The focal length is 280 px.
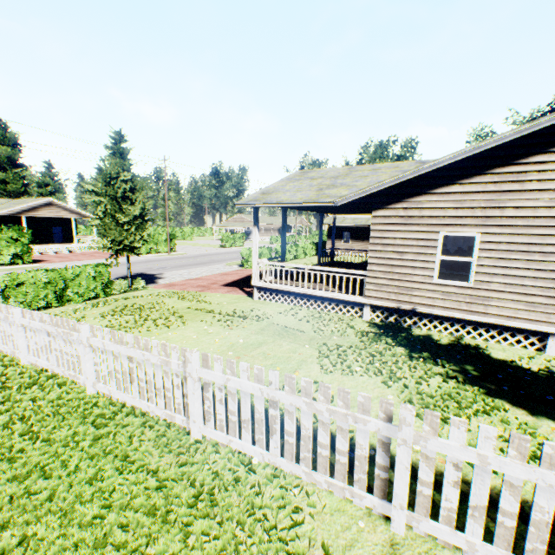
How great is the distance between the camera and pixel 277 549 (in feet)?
7.62

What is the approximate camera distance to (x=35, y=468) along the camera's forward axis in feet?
10.9

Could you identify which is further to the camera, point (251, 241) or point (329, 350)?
point (251, 241)

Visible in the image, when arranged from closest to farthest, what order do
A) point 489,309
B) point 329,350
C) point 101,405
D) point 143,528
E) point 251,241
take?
1. point 143,528
2. point 101,405
3. point 329,350
4. point 489,309
5. point 251,241

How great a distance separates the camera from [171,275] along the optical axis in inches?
857

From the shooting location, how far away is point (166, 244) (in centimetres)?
3734

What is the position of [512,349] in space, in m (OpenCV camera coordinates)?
(6.78, 2.07, 8.02)

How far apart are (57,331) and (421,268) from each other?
9600 mm

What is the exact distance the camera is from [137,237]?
14.9 meters

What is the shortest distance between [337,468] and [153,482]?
6.34 ft

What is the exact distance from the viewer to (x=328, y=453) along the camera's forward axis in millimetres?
2820

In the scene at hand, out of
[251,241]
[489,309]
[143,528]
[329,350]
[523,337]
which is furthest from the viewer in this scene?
[251,241]

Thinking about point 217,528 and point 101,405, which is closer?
point 217,528

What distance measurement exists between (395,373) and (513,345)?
5.68 m

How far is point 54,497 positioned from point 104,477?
45 cm

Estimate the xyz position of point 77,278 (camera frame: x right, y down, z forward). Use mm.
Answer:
(-9775, 64, 13570)

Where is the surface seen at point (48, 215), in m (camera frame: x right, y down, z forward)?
(-27.82, -7.52, 33.66)

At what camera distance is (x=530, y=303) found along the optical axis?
25.3 feet

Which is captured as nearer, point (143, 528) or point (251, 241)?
point (143, 528)

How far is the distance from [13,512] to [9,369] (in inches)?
157

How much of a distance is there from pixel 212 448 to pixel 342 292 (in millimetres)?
8778

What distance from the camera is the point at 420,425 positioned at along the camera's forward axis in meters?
3.89

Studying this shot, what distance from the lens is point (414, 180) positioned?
8.73m
